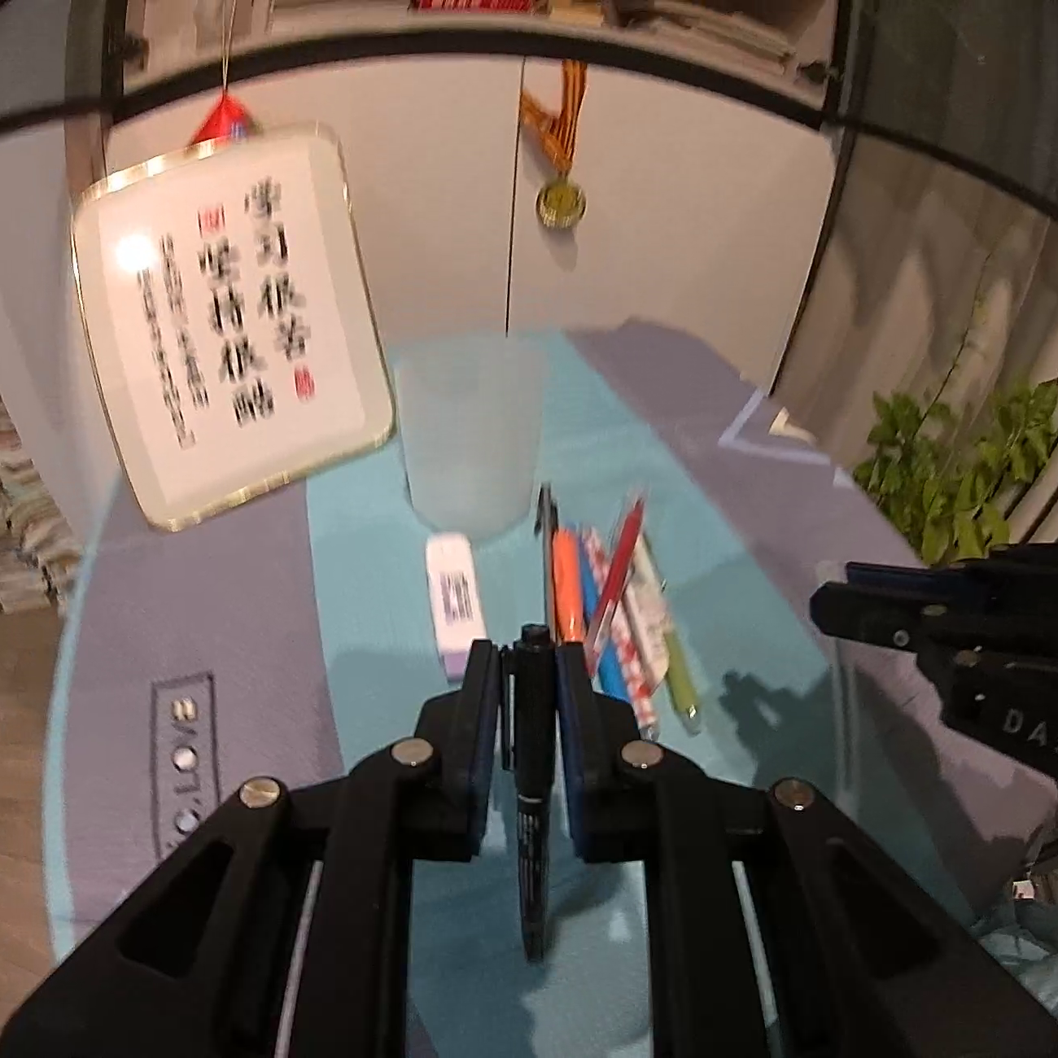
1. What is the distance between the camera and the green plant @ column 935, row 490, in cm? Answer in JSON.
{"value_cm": 50.8}
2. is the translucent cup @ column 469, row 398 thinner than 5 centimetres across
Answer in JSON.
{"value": false}
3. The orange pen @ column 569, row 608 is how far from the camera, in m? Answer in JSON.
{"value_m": 0.245}
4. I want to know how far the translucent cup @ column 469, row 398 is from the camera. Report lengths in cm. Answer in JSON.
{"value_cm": 21.3}
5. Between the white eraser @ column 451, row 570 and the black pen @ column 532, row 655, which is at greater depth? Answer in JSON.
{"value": "white eraser"}
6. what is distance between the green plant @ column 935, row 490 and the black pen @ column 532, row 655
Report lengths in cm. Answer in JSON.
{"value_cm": 67.4}
